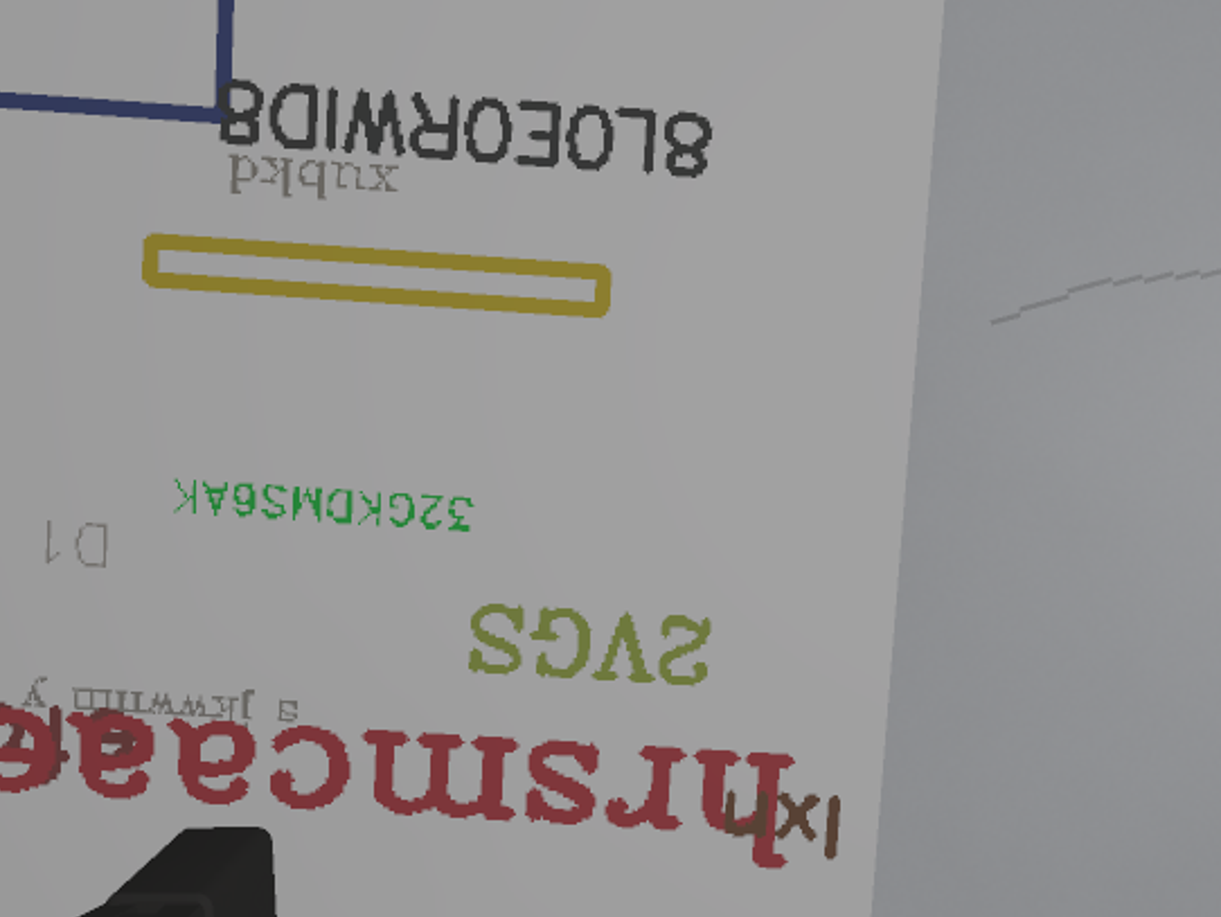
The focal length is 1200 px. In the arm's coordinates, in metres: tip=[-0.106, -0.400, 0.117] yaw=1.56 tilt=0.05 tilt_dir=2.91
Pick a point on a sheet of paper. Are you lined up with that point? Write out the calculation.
Sheet of paper: at (456, 505)
Where the gripper would land: (760, 796)
Gap right in the image: about -0.037 m
Gap up in the image: about 0.038 m
Image right, in the arm's axes = (cos(yaw), sin(yaw)) = (cos(1.56), sin(1.56)) = (0.011, 1.000)
Image up, in the arm's axes = (-sin(yaw), cos(yaw)) = (-1.000, 0.011)
Move = gap right * image right + gap up * image up = -0.037 * (0.011, 1.000) + 0.038 * (-1.000, 0.011) = (-0.038, -0.037) m
Goal = tip + move = (-0.106, -0.400) + (-0.038, -0.037) = (-0.144, -0.437) m
Distance to move = sqrt((-0.038)^2 + (-0.037)^2) = 0.053 m
Lined up (within 0.02 m)? 0.053 >= 0.02, so no
